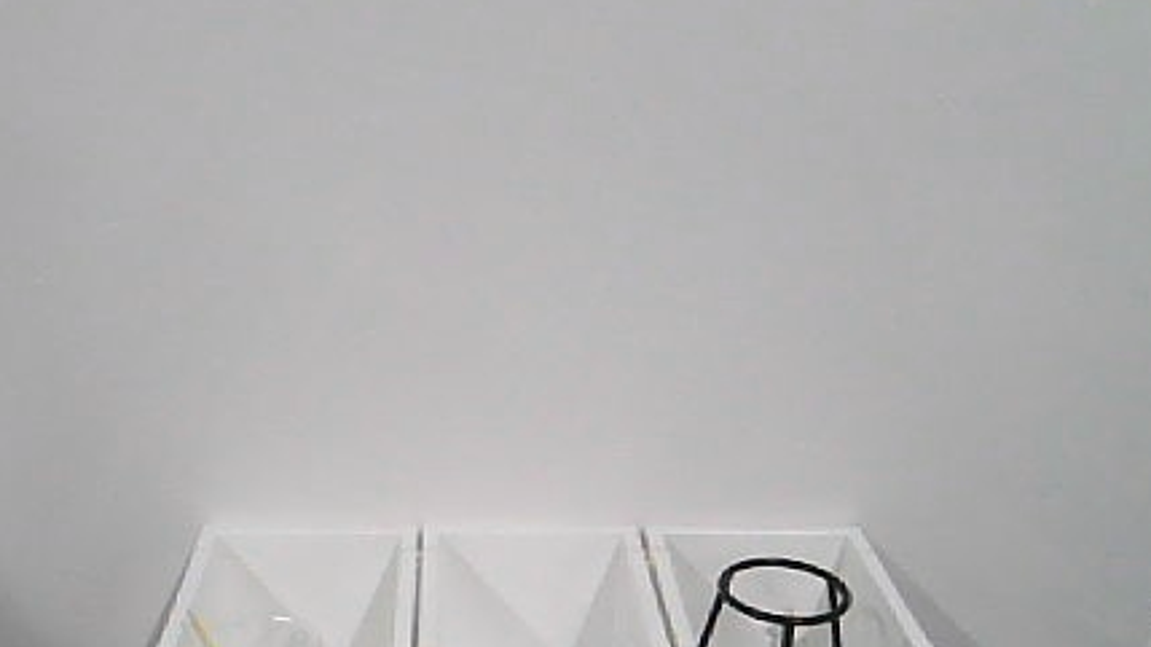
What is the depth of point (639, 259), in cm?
86.3
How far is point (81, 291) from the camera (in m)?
0.872
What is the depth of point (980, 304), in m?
0.887
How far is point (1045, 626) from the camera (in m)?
0.988
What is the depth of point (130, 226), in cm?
85.3
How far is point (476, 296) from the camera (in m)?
0.878
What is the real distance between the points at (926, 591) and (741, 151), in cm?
35.7
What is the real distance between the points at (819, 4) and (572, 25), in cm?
15.2
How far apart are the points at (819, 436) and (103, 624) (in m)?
0.532
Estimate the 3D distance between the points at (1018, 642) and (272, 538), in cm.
56.0
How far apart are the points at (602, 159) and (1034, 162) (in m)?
0.279
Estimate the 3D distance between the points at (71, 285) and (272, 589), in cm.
25.0
